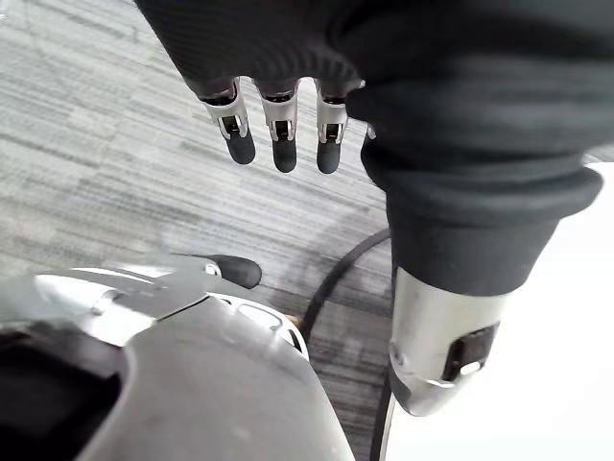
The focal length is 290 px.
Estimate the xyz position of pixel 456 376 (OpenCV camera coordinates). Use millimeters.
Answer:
(43, 42, 89)

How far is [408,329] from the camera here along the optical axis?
3.43 inches

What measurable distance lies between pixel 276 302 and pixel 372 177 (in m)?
0.540

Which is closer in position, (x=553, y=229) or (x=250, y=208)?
(x=553, y=229)

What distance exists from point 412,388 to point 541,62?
9.6 cm

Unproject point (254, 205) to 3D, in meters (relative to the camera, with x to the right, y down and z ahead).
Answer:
(-0.124, -0.071, 0.595)

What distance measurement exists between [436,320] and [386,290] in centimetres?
59.1

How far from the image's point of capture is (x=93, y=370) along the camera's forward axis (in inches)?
4.53

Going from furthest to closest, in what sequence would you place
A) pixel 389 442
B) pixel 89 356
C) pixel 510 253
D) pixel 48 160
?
pixel 48 160 > pixel 389 442 > pixel 89 356 > pixel 510 253

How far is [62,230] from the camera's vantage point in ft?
1.672

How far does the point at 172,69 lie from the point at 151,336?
0.638 metres

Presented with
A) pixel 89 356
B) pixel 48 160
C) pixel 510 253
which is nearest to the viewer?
pixel 510 253

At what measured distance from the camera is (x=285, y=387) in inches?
5.25

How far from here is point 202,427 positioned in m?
0.093

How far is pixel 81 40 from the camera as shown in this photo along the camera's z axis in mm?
566

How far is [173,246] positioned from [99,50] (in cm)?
41.7

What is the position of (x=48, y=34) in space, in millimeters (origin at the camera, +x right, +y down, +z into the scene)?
(-518, -399, 555)

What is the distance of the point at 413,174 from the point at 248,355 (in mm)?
125

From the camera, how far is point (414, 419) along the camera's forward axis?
254mm

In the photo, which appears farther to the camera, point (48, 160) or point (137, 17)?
point (137, 17)

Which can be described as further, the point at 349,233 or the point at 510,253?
the point at 349,233

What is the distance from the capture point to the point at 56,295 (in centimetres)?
15.7

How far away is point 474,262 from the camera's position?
0.065 m
